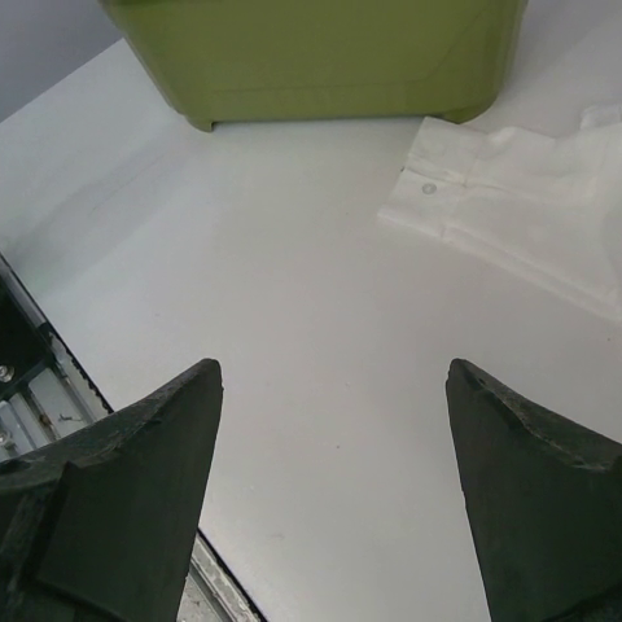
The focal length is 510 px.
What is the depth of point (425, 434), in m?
0.348
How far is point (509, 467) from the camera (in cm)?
9.5
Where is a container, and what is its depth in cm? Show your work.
Position in the image: (323, 58)
Edge pixels: (143, 66), (511, 66)
Span in pixels = 511 - 143 = 368 px
Real span ~ 30.5 cm
Depth = focal length * real span / span in pixels = 510 * 30.5 / 368 = 42.3 cm
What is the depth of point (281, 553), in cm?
32.9
